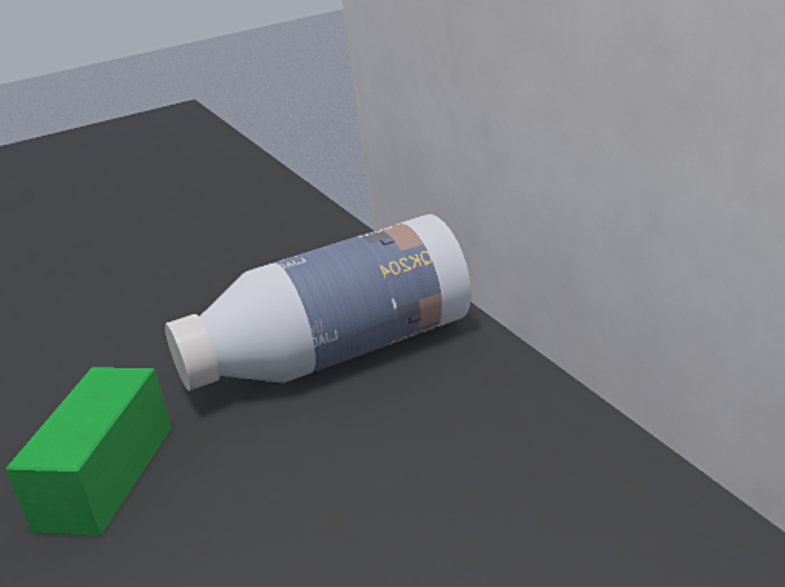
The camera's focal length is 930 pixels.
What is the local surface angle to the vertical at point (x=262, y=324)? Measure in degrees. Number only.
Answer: 29
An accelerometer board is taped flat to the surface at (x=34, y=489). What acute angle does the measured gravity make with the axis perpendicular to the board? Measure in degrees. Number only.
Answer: 90
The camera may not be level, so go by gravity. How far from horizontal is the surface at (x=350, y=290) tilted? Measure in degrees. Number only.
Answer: 54
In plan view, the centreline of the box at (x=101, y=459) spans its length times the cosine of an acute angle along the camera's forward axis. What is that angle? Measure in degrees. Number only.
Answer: 15
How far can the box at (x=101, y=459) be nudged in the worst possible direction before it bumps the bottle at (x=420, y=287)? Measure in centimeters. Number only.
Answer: 1
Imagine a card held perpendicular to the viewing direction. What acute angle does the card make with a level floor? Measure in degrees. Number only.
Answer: 63
